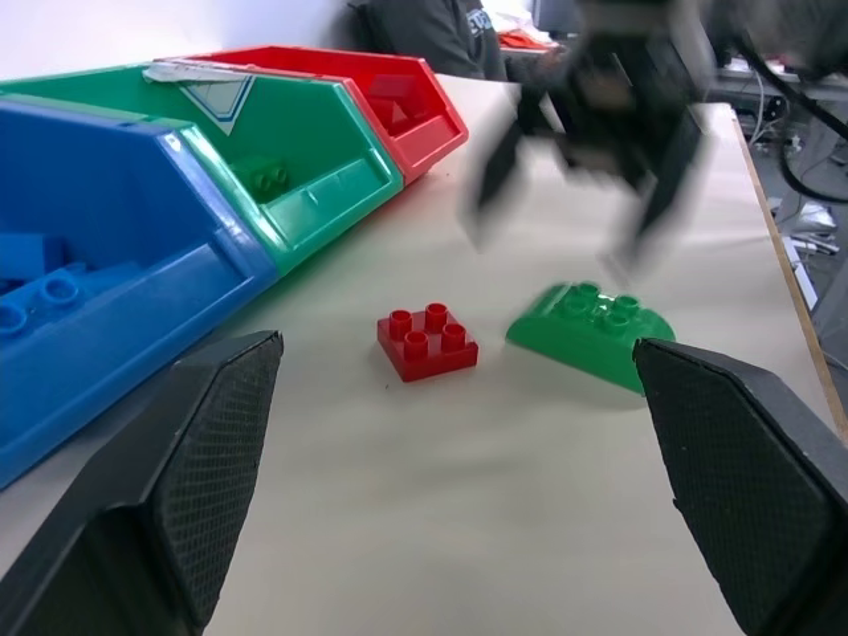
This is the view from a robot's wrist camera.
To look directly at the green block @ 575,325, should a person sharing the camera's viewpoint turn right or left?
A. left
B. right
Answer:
B
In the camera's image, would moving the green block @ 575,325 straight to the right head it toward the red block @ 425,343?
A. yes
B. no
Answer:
B
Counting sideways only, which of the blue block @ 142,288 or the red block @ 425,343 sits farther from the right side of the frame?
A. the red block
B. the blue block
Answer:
B
